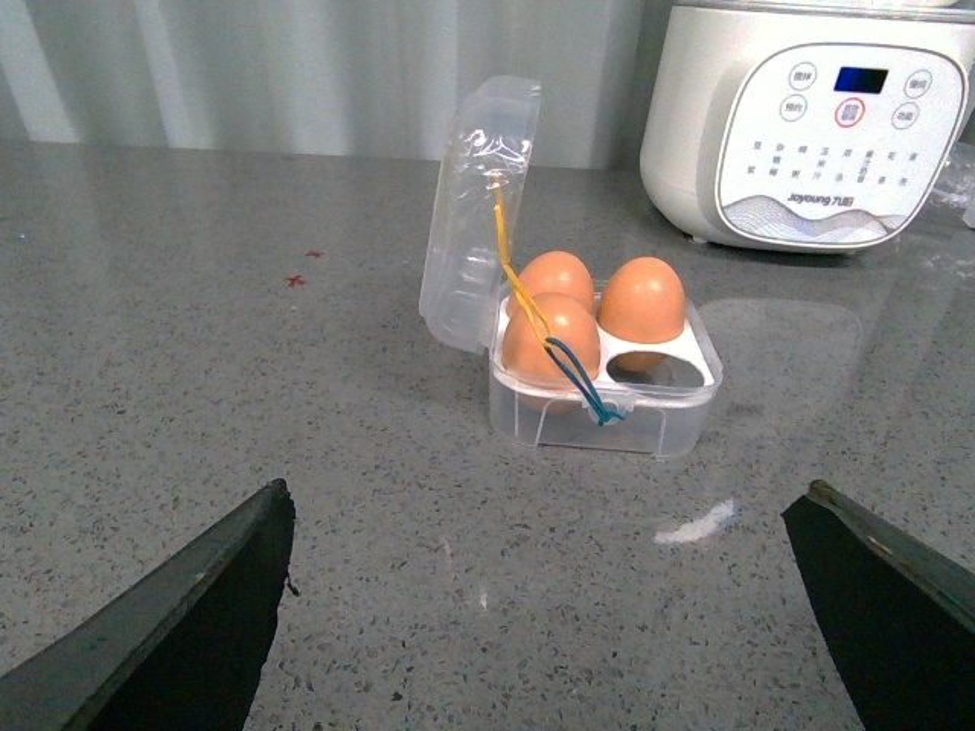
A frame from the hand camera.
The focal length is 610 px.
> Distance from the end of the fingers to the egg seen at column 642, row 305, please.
0.197 metres.
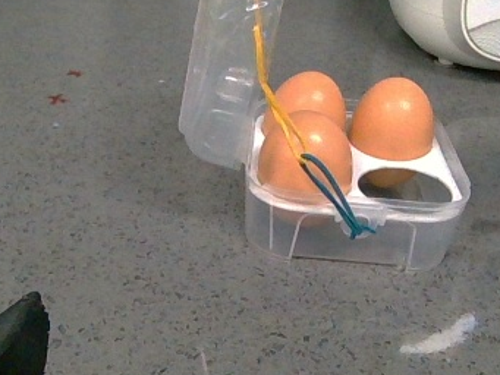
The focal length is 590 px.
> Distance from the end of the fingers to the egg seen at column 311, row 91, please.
0.196 metres.
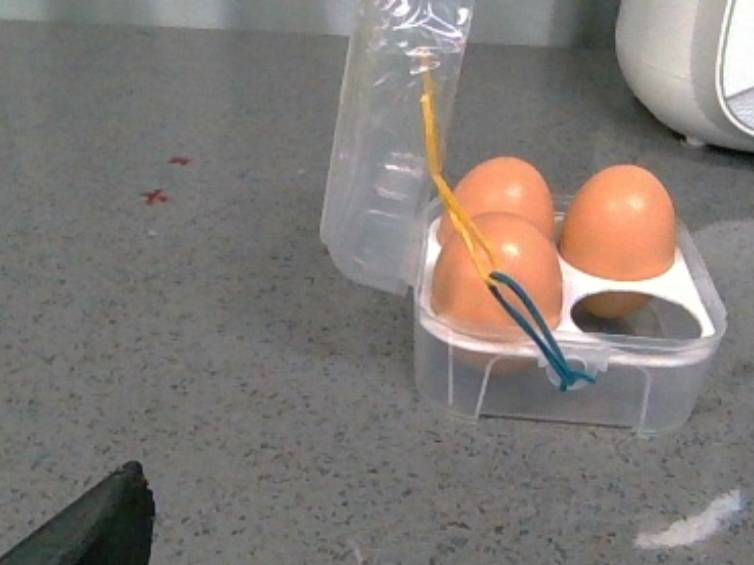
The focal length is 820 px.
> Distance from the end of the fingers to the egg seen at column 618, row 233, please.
0.197 metres.
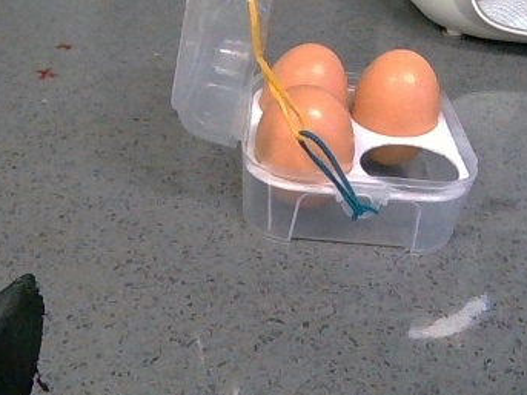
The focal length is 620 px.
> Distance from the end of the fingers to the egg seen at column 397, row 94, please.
0.198 metres.
